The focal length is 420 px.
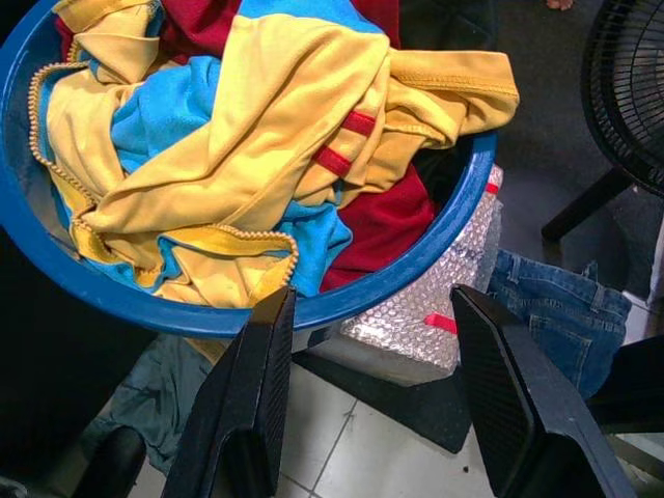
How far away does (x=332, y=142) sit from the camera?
202 mm

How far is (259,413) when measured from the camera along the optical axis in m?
0.07

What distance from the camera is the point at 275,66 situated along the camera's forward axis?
18.5 centimetres

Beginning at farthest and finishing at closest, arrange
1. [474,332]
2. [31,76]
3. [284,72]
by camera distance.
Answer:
[31,76] → [284,72] → [474,332]

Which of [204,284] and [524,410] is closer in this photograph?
[524,410]

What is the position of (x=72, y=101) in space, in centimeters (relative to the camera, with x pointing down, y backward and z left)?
(-7.5, -22.2, 13.7)

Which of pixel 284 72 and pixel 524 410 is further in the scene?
pixel 284 72

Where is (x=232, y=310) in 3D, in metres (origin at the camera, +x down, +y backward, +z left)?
(0.030, -0.188, 0.044)

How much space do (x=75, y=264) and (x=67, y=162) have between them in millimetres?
60

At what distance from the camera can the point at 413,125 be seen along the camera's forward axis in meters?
0.21

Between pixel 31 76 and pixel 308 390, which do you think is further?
pixel 308 390

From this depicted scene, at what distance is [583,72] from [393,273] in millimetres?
440

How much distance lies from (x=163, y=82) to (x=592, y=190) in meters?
0.68

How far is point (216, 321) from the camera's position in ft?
0.61

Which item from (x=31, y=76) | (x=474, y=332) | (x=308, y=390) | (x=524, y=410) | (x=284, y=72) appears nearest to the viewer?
(x=524, y=410)

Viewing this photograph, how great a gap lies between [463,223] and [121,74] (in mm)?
198

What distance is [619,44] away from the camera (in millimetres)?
439

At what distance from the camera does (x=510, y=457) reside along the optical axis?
0.252 ft

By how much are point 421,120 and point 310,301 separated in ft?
0.35

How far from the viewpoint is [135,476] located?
0.55 m

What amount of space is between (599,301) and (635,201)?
31.9 centimetres

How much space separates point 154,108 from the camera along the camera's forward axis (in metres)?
0.20

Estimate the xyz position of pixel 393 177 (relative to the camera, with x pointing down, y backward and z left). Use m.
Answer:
(-0.034, -0.221, -0.032)
